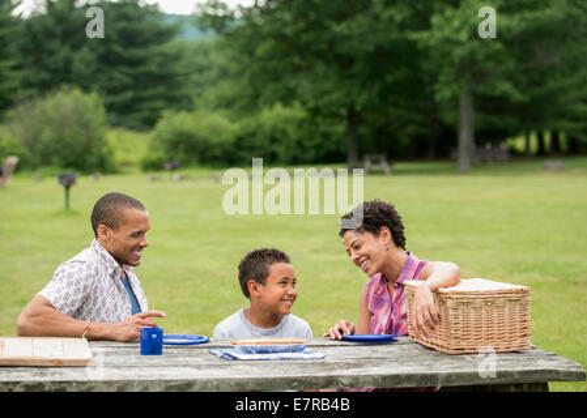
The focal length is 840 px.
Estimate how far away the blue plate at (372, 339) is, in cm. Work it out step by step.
Opposite edges: (341, 338), (397, 339)
Actual size ≈ 26.0 cm
Size in pixels = √((397 − 341)² + (339 − 338)²) = 56 px
Distance = focal length × actual size / size in pixels = 840 × 26.0 / 56 = 390.0 cm
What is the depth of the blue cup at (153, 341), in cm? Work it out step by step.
Opposite edges: (151, 327), (151, 355)
Actual size ≈ 11.8 cm
Size in pixels = 355 − 327 = 28 px
Distance = focal length × actual size / size in pixels = 840 × 11.8 / 28 = 354.0 cm
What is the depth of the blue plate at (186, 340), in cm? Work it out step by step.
Opposite edges: (162, 339), (209, 339)
Actual size ≈ 21.6 cm
Size in pixels = 209 − 162 = 47 px
Distance = focal length × actual size / size in pixels = 840 × 21.6 / 47 = 386.0 cm
